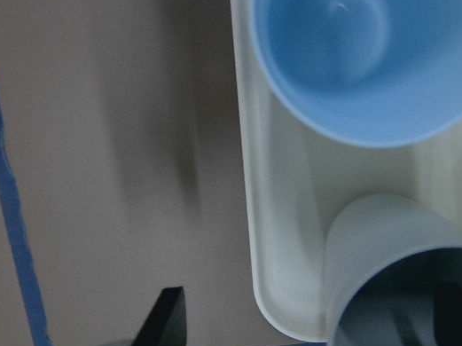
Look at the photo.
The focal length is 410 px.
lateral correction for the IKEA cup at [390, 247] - Right.
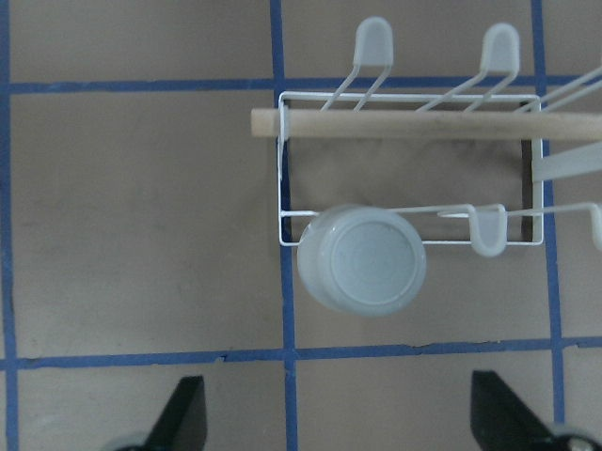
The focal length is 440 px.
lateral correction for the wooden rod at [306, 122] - Left.
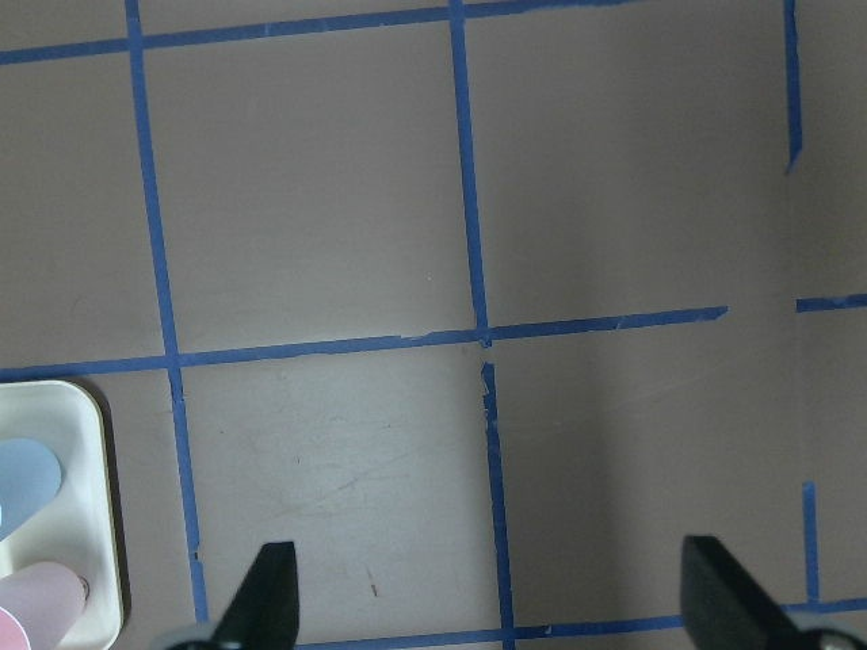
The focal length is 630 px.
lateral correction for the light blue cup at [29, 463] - Left.
